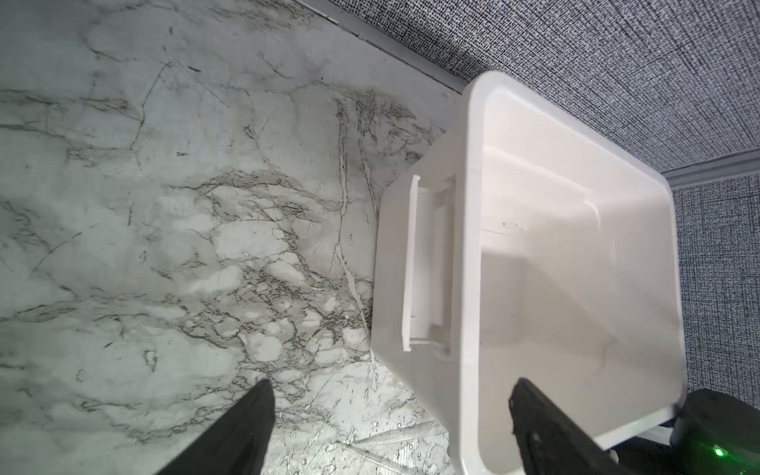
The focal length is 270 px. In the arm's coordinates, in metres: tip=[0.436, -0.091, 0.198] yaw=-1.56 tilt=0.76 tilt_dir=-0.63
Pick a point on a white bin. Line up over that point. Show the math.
White bin: at (526, 266)
Going straight down, the gripper lands at: (292, 322)
Error right in the image ≈ 0.338 m
Error up in the image ≈ 0.055 m
Image right, in the arm's axes = (cos(yaw), sin(yaw)) = (cos(-1.56), sin(-1.56)) = (0.011, -1.000)
Image up, in the arm's axes = (-sin(yaw), cos(yaw)) = (1.000, 0.011)
Move = error right × image right + error up × image up = 0.338 × (0.011, -1.000) + 0.055 × (1.000, 0.011) = (0.059, -0.337) m
Target = tip + move = (0.436, -0.091) + (0.059, -0.337) = (0.495, -0.428) m
Length of the move = √(0.059² + (-0.337)²) = 0.342 m
Lined up before moving (within 0.02 m)? 0.342 ≥ 0.02, so no
